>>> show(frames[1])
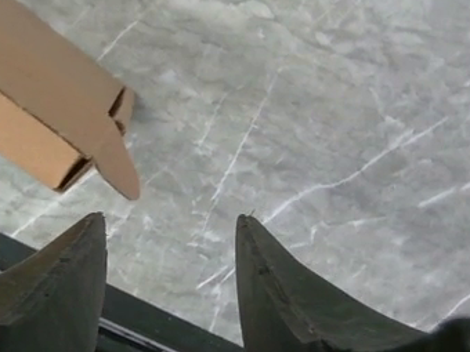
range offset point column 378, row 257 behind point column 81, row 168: 7.5in
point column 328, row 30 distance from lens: 12.4in
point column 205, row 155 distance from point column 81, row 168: 6.1in
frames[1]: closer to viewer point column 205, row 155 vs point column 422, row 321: Point column 205, row 155
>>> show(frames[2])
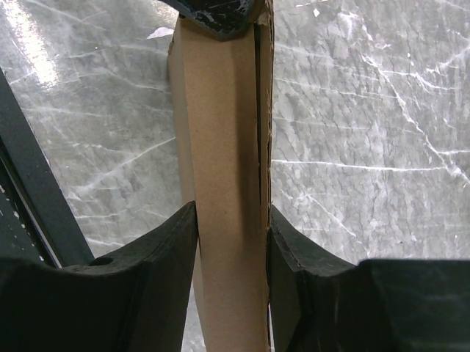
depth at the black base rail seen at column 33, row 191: 8.9in
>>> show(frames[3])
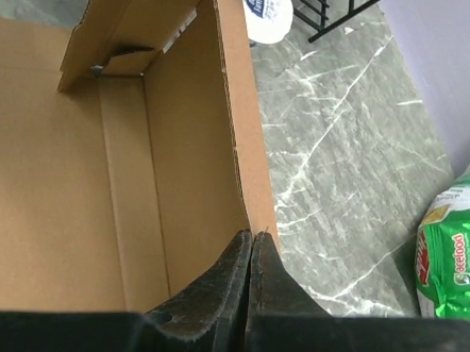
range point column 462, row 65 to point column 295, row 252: 13.4in
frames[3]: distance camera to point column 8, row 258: 8.9in
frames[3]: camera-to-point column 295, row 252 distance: 13.7in
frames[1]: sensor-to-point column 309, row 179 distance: 13.3in
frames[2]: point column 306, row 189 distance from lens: 12.0in
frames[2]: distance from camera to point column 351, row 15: 10.8in
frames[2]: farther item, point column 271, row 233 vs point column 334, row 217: Point column 334, row 217
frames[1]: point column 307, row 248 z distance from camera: 13.8in
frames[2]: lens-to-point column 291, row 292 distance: 2.5in
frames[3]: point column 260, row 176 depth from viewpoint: 6.2in
